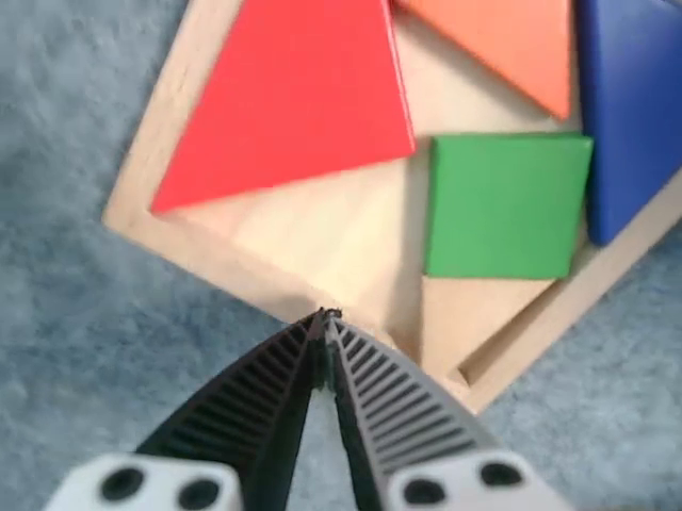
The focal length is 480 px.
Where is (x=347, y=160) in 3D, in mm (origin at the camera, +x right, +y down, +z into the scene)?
(2, -24, 117)

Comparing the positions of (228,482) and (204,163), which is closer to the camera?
(228,482)

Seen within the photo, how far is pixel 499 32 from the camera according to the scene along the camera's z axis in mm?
103

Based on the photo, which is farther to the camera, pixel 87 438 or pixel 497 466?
pixel 87 438

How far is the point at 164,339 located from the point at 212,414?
0.073 m

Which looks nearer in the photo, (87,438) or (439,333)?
(439,333)

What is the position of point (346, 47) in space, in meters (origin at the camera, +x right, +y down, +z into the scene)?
(0.001, -0.046, 0.106)

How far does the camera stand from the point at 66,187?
0.447 ft

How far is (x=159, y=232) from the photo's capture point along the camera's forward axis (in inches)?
5.14

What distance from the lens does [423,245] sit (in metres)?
0.131

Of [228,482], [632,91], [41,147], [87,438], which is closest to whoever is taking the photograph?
[228,482]

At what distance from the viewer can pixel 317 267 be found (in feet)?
0.450

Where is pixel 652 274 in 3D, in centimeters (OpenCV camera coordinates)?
(8.6, 0.5, 13.2)

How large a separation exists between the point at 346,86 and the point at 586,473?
0.149 meters

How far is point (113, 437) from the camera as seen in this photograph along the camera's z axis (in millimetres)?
175

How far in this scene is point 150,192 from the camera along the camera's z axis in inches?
4.95

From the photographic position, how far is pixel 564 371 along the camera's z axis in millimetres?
148

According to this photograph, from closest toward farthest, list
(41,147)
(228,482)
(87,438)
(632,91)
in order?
(228,482), (632,91), (41,147), (87,438)

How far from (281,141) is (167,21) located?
0.130 ft

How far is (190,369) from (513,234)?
0.109 m

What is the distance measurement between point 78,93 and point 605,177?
13.2 cm

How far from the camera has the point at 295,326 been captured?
12.0 cm

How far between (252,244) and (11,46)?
0.078 m
